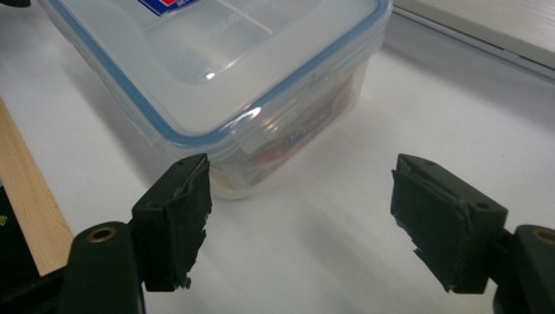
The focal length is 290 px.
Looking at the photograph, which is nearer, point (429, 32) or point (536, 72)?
point (536, 72)

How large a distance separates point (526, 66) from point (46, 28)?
39.0 centimetres

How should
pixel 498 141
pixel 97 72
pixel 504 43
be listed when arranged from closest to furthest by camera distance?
pixel 97 72, pixel 498 141, pixel 504 43

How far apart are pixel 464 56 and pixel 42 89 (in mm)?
317

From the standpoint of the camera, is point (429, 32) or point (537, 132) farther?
point (429, 32)

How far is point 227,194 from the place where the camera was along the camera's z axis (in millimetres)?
164

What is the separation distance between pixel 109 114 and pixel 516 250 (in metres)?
0.23

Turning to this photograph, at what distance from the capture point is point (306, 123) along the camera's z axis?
176 mm

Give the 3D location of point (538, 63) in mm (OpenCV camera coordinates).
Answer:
(163, -58, 177)

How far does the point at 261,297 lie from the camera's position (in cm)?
13.6

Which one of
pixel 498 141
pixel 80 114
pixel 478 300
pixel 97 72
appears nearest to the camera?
pixel 478 300

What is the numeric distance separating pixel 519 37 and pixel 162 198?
0.23 m

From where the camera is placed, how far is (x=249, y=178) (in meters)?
0.17

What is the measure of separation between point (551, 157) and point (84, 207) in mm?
267

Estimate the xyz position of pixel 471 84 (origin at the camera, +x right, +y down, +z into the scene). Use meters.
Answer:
(0.125, -0.047, 0.182)

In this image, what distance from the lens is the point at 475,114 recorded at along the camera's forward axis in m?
0.17

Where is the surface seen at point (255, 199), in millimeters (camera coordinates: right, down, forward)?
(-12, 24, 161)

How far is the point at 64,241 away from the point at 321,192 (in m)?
0.17

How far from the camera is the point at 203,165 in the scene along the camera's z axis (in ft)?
0.29

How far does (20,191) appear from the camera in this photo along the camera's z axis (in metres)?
0.20

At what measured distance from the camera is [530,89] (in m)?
0.17

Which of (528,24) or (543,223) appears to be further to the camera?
(528,24)

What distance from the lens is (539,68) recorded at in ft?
0.58
